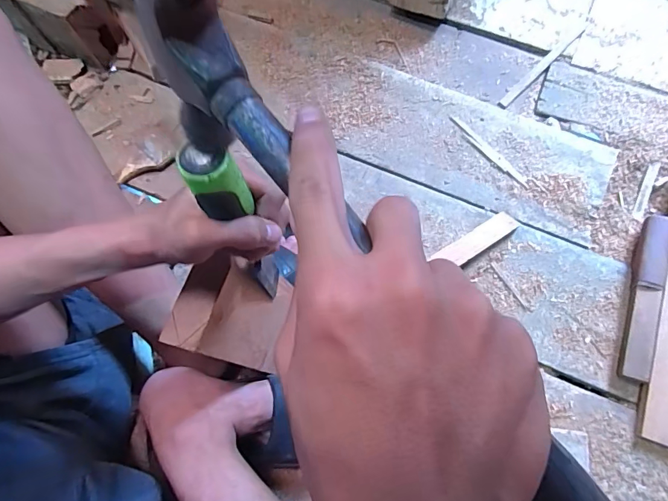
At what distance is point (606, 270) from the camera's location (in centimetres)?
56.1

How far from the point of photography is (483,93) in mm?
678

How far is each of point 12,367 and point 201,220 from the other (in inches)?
9.81

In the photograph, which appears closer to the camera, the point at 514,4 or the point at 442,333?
the point at 442,333

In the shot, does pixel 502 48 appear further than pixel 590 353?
Yes

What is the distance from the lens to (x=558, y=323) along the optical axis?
555 millimetres

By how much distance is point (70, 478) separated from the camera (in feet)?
1.19

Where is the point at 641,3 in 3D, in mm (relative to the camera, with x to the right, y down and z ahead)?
(541, -433, 681)

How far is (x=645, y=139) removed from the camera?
0.61 m

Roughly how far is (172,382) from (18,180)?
246 mm

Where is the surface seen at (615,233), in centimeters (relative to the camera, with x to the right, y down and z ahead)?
(42.2, -2.5, 58.5)

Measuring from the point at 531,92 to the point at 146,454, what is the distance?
2.487ft

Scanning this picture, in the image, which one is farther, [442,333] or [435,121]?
[435,121]

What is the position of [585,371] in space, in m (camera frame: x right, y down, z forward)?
(0.340, 0.163, 0.531)

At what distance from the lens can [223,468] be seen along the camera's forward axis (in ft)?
1.35

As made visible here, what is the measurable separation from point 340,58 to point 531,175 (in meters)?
0.38

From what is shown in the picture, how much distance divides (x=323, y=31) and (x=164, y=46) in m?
0.66

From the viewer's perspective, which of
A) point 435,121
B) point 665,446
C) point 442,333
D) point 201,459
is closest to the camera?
point 442,333

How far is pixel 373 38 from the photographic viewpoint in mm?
731

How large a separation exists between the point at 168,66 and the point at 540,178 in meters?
0.59

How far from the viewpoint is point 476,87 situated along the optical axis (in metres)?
0.68

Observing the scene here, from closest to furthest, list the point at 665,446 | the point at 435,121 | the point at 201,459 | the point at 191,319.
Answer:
the point at 191,319, the point at 201,459, the point at 665,446, the point at 435,121

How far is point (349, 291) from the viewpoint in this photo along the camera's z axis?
11.4 cm
